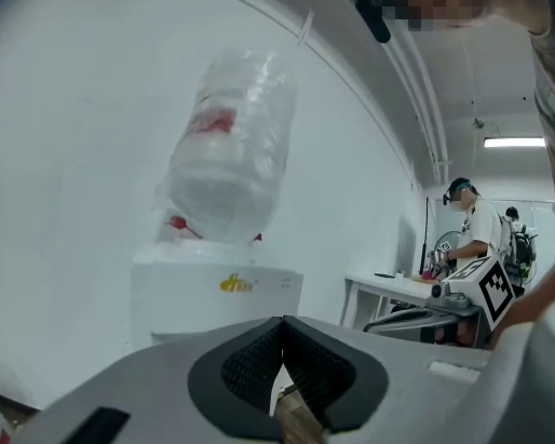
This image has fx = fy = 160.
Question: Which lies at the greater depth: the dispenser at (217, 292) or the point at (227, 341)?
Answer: The dispenser at (217, 292)

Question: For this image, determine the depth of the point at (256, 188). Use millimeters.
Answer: 320 mm

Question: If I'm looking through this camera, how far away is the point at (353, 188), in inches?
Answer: 39.9 in

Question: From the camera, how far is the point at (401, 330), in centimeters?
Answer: 12.6 cm

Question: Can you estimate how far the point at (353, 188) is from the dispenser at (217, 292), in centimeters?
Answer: 104.4 cm

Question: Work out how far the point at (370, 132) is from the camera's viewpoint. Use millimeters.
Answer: 1247 mm

